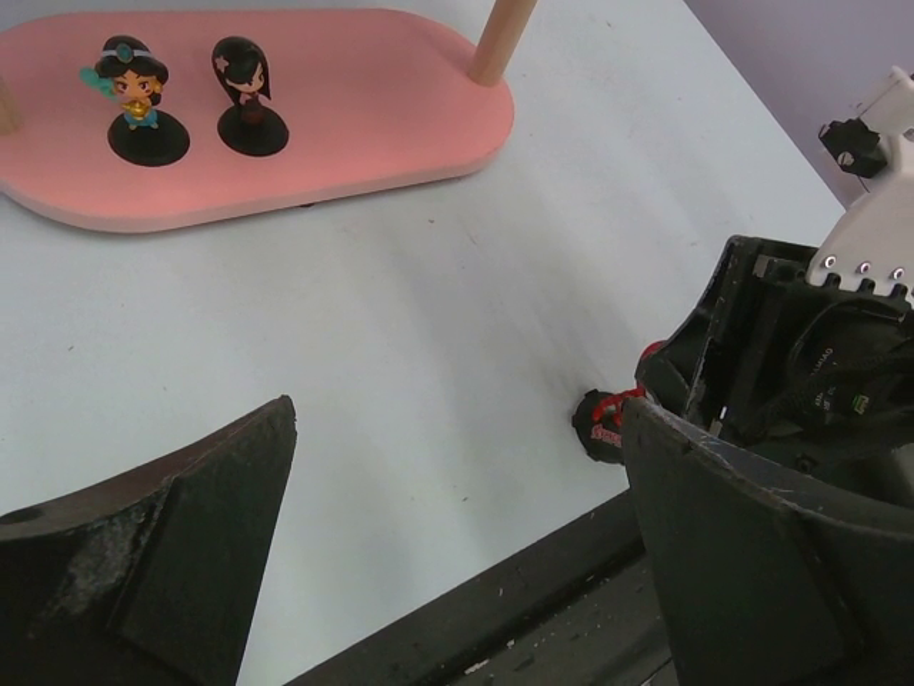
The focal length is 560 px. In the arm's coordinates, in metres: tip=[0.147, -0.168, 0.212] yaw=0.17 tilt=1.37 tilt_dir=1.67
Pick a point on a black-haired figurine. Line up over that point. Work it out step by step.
Black-haired figurine: pixel (252, 129)
Going straight down, the gripper lands at: (343, 535)
Offset right in the image ~ -0.094 m
Offset up in the image ~ 0.259 m
Image right, in the arm's axes = (cos(yaw), sin(yaw)) = (cos(0.17), sin(0.17)) = (0.986, 0.169)
Image up, in the arm's axes = (-sin(yaw), cos(yaw)) = (-0.169, 0.986)
Move = offset right * image right + offset up * image up = -0.094 * (0.986, 0.169) + 0.259 * (-0.169, 0.986) = (-0.136, 0.239) m
Goal = tip + move = (0.147, -0.168) + (-0.136, 0.239) = (0.011, 0.071) m
Distance to move = sqrt((-0.136)**2 + 0.239**2) = 0.275 m
Lined up before the move (within 0.02 m)? 0.275 >= 0.02, so no
